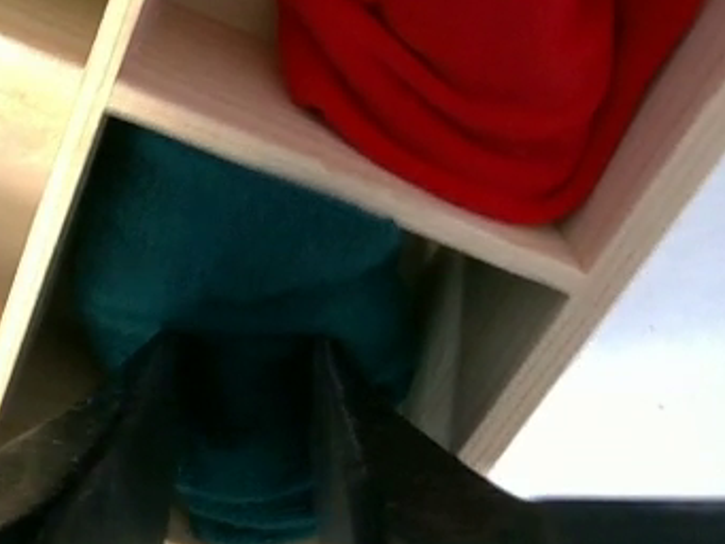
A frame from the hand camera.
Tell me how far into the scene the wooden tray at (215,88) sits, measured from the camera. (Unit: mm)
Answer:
115
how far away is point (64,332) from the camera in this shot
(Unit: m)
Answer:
0.156
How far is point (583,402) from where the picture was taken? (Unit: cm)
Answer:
20.6
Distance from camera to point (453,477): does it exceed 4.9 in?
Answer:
no
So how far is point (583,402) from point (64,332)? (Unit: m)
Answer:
0.122
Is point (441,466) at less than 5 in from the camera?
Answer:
yes
